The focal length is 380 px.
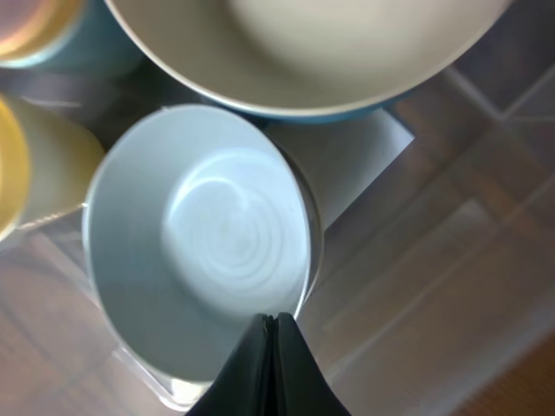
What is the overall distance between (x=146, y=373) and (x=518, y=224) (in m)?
0.26

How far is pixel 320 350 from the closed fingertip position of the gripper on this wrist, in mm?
166

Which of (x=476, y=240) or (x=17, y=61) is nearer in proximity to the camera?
(x=17, y=61)

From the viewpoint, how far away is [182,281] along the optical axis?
0.21m

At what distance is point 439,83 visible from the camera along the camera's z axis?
0.22 m

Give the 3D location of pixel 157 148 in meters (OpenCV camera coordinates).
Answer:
(-0.060, -0.030, 0.185)

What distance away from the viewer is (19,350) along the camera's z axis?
27.0 cm

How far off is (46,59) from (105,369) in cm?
21.3

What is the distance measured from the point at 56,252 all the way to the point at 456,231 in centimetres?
26.7

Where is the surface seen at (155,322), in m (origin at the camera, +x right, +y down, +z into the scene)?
(-0.063, 0.059, 0.192)

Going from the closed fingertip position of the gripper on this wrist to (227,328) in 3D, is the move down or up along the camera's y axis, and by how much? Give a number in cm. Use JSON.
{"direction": "down", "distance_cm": 3.0}

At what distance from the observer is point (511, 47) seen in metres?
0.22

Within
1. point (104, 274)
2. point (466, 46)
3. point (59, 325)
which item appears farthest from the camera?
point (59, 325)

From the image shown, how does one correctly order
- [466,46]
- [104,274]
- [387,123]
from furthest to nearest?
[387,123] > [104,274] > [466,46]

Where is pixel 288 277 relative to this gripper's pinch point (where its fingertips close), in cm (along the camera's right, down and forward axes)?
(0.8, 0.3, 10.4)

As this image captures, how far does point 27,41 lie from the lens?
0.439 ft

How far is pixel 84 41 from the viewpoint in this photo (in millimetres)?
159

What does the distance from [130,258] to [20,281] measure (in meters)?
0.12

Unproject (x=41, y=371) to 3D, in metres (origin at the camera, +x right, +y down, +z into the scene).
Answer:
(-0.174, 0.121, 0.271)

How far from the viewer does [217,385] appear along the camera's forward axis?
0.210 ft

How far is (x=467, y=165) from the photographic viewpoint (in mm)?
227

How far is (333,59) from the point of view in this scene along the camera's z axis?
21.0cm

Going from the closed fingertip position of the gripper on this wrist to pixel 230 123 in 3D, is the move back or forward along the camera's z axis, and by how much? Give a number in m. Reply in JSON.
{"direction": "forward", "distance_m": 0.075}

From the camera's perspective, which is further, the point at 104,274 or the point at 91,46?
the point at 104,274

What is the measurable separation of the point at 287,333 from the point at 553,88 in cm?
22.9

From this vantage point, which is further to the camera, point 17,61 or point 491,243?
point 491,243

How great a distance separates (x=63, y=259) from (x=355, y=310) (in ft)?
0.67
